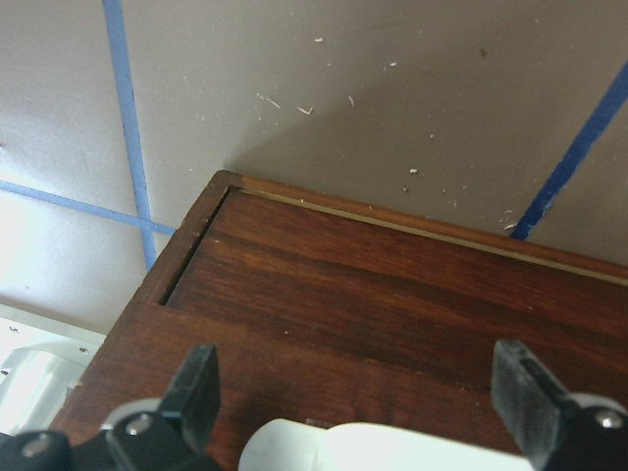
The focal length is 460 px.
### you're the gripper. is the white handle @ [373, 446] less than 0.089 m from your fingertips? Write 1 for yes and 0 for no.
1

